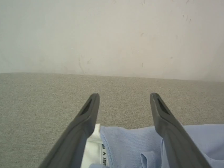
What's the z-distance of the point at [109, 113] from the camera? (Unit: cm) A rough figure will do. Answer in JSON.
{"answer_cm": 27}
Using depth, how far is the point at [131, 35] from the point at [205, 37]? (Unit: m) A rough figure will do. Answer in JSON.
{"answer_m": 0.31}
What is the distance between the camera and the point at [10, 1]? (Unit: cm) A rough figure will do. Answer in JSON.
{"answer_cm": 43}
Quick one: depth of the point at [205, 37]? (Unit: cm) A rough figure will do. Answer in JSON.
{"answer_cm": 48}
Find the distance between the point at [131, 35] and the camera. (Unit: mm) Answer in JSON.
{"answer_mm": 480}
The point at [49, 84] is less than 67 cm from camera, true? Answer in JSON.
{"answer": true}
